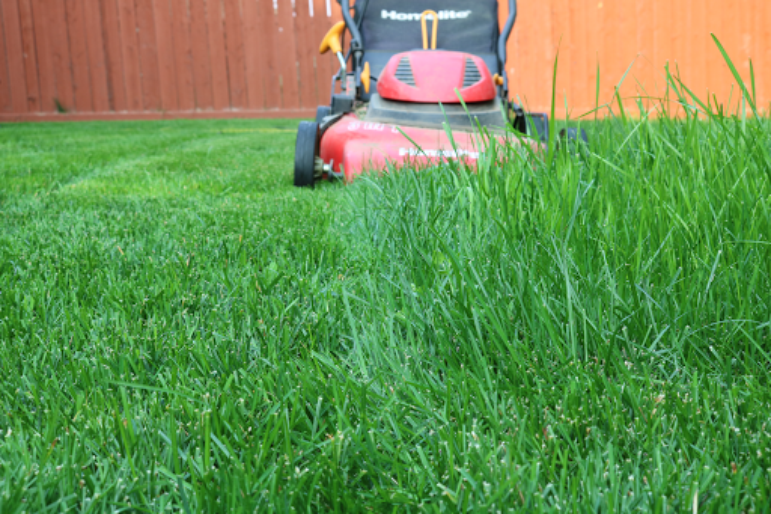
Give me the difference in range between the red engine housing @ column 435, row 77 and the surface at column 128, row 431, the first being farther.
126 cm
Quick check: how far is the mower wheel @ column 306, row 152 from the red engine housing @ column 435, row 77?
40 cm
depth from camera for the mower wheel @ column 306, row 152
258 cm
Tell me how far into the scene the yellow lever on mower @ column 335, row 42 sits, measured from the camera.
305 cm
From the camera, how far is the surface at column 548, row 356?
151 cm
How far does the camera sit from the surface at column 678, row 427?
141 cm
What is the distance between the camera and the surface at column 464, row 309?
153 cm
